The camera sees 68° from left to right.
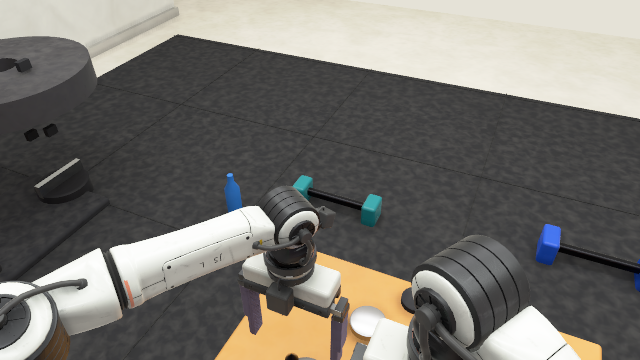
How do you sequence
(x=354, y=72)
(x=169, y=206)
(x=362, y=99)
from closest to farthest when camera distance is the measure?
(x=169, y=206) → (x=362, y=99) → (x=354, y=72)

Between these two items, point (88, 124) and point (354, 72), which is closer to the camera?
point (88, 124)

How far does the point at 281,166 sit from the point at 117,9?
2.48 m

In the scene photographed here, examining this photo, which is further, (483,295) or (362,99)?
(362,99)

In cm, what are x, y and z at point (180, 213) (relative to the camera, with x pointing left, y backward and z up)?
(69.3, -234.4, -16.6)

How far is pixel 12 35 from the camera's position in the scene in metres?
3.27

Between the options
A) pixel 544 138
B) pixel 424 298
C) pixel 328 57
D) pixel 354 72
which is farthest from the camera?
pixel 328 57

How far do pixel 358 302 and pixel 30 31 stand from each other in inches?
138.02

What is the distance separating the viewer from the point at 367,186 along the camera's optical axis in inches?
98.53

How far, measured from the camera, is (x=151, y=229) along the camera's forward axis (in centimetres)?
225.5

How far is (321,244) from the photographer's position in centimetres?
216.9

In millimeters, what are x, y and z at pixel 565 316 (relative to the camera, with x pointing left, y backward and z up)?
(-963, -1851, -535)

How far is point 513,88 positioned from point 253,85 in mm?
1880

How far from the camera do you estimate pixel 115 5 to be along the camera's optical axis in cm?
400.5

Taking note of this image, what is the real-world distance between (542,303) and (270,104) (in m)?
2.07

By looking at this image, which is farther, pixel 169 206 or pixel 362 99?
pixel 362 99

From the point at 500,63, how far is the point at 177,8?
307.0cm

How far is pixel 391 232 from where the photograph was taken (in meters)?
2.23

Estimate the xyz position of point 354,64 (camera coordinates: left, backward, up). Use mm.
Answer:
(-274, -3744, 916)

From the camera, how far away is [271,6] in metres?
4.88

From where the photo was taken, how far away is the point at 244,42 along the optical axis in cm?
411.9

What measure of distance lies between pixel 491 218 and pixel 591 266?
1.524 ft

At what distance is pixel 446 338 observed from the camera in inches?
11.64
